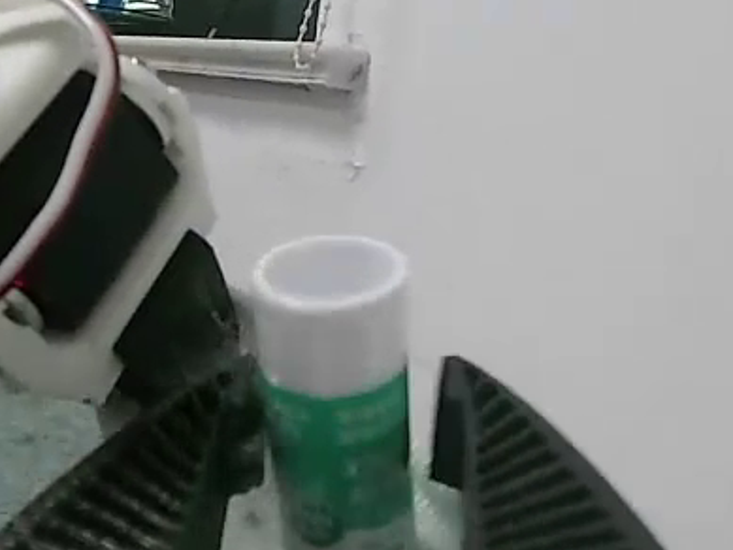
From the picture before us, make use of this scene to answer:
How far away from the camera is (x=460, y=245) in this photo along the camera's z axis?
562 mm

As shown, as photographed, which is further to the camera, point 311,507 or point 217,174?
point 217,174

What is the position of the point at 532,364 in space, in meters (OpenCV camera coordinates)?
(0.101, 0.054, 0.526)

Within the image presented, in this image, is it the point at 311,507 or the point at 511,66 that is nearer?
the point at 311,507

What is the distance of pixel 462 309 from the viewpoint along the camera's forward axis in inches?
22.14

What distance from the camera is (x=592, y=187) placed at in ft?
1.617

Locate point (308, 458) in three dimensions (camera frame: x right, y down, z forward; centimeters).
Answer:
(-0.8, 2.5, 11.9)

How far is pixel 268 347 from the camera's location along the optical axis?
0.116 metres

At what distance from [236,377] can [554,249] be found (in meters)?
0.412

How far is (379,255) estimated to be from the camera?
12.2cm

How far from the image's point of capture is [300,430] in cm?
11.7

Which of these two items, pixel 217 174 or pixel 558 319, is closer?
pixel 558 319

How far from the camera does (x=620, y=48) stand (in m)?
0.477

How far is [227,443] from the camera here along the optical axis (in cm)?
11.8

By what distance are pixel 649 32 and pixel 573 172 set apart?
88 millimetres

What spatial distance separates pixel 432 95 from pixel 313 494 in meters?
0.479

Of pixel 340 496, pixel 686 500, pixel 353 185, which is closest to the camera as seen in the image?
pixel 340 496

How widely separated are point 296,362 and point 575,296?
0.413 m

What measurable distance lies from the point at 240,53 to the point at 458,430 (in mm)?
611

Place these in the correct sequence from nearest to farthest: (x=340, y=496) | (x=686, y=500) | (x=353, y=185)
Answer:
1. (x=340, y=496)
2. (x=686, y=500)
3. (x=353, y=185)

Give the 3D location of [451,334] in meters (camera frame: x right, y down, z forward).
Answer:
(0.056, 0.039, 0.571)

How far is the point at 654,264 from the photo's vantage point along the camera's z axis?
47.0 cm

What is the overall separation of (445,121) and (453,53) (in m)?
0.045
